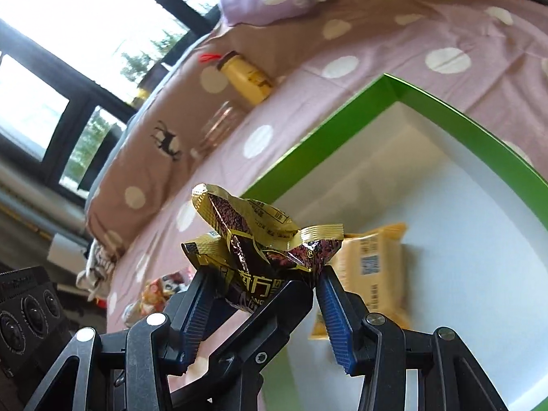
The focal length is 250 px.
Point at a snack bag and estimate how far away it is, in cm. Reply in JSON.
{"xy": [259, 250], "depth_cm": 10.5}
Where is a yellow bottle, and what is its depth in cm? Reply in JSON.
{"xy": [247, 79], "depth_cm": 49.5}
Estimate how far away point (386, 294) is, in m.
0.146
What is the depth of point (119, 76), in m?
1.037
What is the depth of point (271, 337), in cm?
8.6
